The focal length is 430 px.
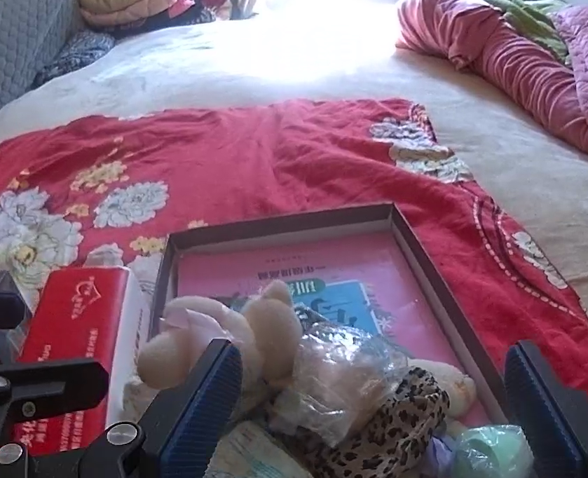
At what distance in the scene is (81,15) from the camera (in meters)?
1.672

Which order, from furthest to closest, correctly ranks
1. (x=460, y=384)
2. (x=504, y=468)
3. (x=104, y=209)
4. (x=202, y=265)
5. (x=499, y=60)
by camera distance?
(x=499, y=60) → (x=104, y=209) → (x=202, y=265) → (x=460, y=384) → (x=504, y=468)

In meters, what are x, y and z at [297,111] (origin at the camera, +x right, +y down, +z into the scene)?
(0.002, -0.211, 0.702)

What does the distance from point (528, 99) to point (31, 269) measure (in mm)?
844

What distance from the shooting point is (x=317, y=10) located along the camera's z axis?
251.4cm

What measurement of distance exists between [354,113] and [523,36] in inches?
20.17

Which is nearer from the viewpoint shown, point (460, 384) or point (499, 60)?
point (460, 384)

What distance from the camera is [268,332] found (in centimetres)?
23.5

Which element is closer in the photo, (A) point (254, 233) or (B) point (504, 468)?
(B) point (504, 468)

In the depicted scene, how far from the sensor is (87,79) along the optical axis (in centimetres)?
114.1

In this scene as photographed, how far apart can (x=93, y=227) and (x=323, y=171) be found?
296 mm

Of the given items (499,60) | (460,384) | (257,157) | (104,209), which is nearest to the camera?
(460,384)

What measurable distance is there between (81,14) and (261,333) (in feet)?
6.809

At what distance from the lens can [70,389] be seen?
5.08 inches

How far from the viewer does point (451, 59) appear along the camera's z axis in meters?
0.950

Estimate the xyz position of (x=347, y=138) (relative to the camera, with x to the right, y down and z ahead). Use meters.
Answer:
(0.073, -0.143, 0.602)

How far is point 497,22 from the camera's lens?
847 mm

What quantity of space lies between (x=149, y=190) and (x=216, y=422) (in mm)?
506

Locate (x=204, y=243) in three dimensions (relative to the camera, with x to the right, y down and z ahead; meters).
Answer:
(-0.089, 0.005, 0.420)

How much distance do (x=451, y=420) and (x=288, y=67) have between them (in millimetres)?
940

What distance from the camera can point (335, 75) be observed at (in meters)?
0.925

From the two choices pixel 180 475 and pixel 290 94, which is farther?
pixel 290 94

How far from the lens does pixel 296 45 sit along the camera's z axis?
120.7cm
